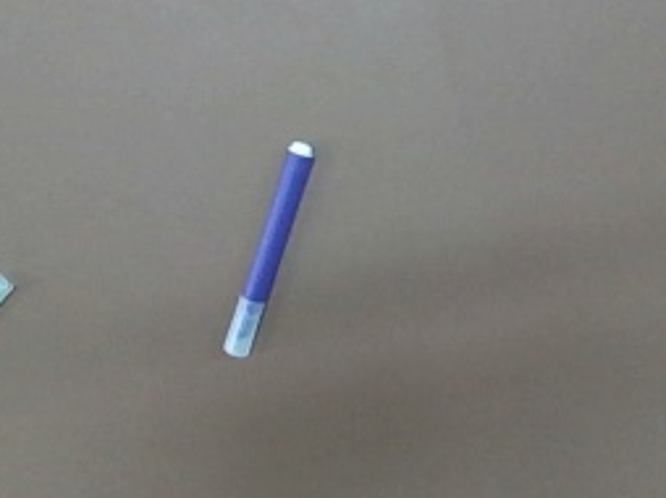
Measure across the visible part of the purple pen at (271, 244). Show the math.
Real size ~ 13.4 cm
Edges: (236, 354), (305, 142)
Size in pixels = sqrt((305 - 236)**2 + (354 - 142)**2) = 223 px
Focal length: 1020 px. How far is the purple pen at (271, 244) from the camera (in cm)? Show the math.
Distance from the camera = focal length * real size / size in pixels = 1020 * 13.4 / 223 = 61.3 cm
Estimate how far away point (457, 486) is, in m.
0.614
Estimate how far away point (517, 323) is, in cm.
60.3
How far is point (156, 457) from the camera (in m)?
0.621
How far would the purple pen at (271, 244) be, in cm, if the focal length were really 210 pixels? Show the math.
Distance from the camera = focal length * real size / size in pixels = 210 * 13.4 / 223 = 12.6 cm
